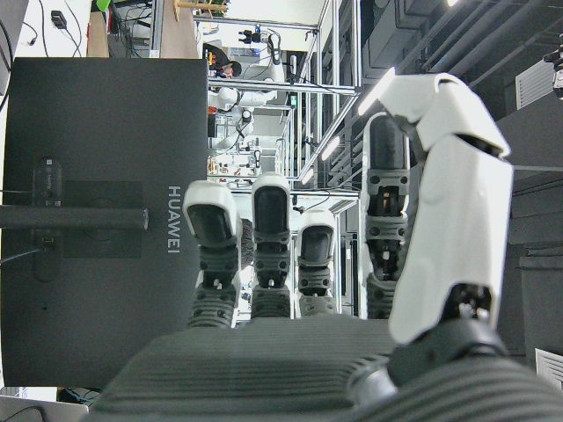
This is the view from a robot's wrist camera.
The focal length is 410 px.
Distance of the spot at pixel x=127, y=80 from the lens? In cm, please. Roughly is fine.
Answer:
66 cm.
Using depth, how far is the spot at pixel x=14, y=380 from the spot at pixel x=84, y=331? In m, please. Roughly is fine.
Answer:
0.12 m.
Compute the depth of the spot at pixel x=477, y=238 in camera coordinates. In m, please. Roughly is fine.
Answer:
0.09 m.
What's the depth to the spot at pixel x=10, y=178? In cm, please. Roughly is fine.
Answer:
63 cm.
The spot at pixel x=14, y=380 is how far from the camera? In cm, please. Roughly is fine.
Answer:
61 cm.
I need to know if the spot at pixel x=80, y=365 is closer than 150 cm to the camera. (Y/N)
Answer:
Y.
